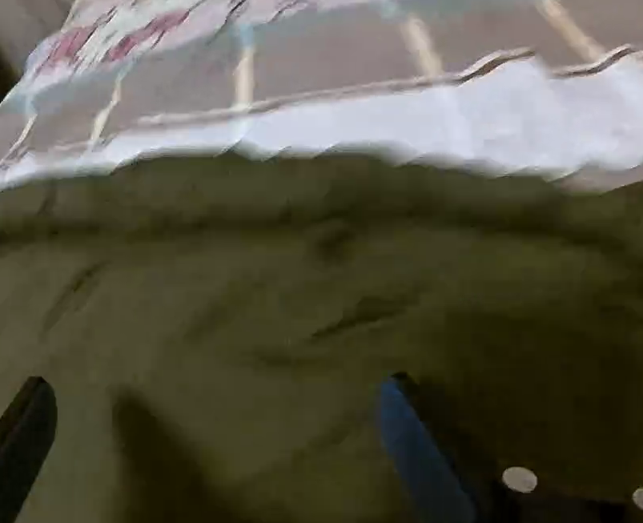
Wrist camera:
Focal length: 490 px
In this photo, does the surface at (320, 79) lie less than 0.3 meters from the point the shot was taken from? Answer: no
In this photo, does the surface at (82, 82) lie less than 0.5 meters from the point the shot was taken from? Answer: no
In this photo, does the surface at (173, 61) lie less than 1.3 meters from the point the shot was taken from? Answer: yes
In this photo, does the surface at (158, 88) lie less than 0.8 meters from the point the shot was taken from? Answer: yes
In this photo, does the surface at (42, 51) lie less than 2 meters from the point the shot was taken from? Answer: yes
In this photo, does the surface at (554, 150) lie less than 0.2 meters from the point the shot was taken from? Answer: no
